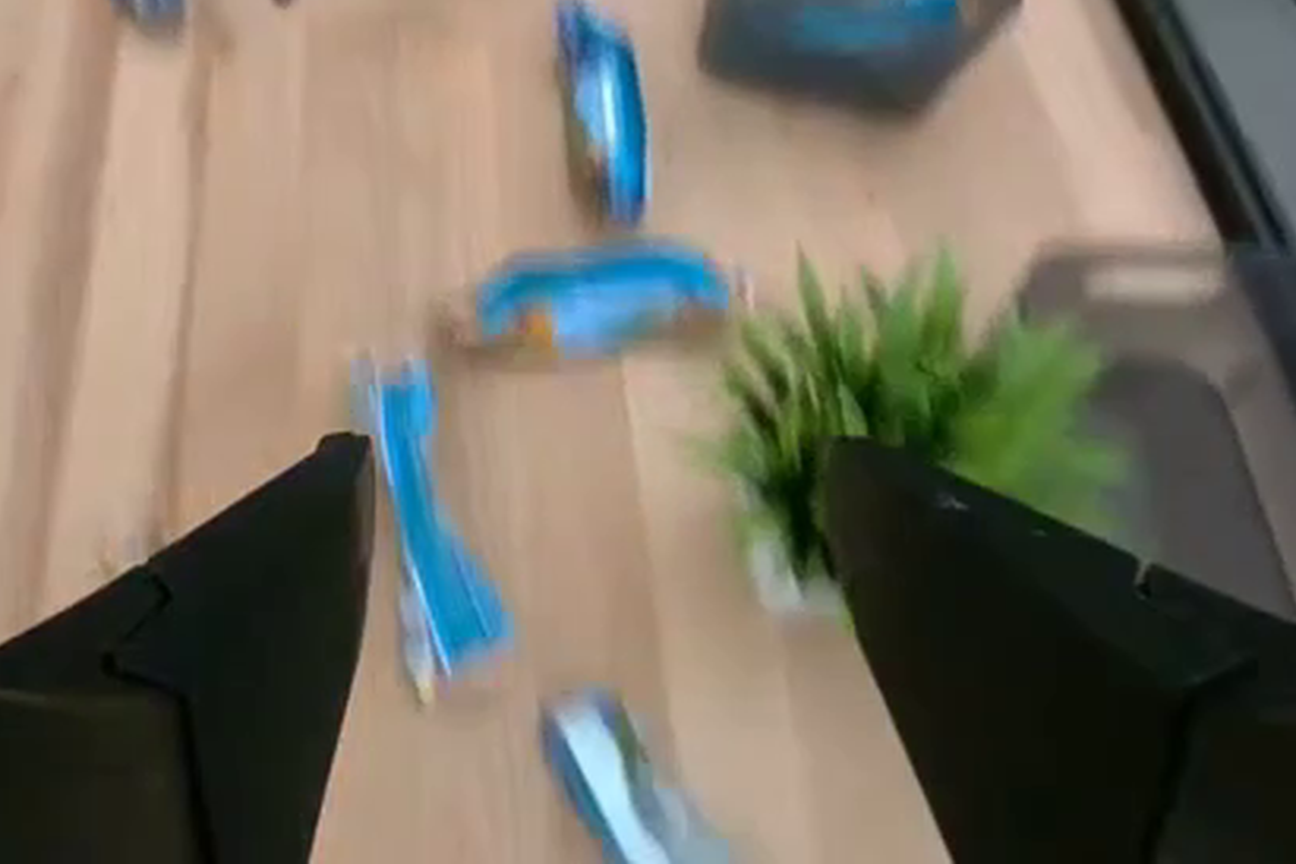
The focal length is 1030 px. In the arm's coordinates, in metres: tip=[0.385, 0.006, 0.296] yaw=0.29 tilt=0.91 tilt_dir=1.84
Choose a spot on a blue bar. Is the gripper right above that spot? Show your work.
Blue bar: at (881, 7)
Spot straight below the gripper: (516, 792)
Gap right in the picture ≈ 0.170 m
Gap up in the picture ≈ 0.328 m
Picture right, in the arm's axes = (cos(yaw), sin(yaw)) = (cos(0.29), sin(0.29)) = (0.958, 0.286)
Picture up, in the arm's axes = (-sin(yaw), cos(yaw)) = (-0.286, 0.958)
Move = gap right × picture right + gap up × picture up = 0.170 × (0.958, 0.286) + 0.328 × (-0.286, 0.958) = (0.069, 0.363) m
Goal = tip + move = (0.385, 0.006) + (0.069, 0.363) = (0.454, 0.369) m
Length of the move = √(0.069² + 0.363²) = 0.369 m
Lined up (within 0.02 m)? 0.369 ≥ 0.02, so no
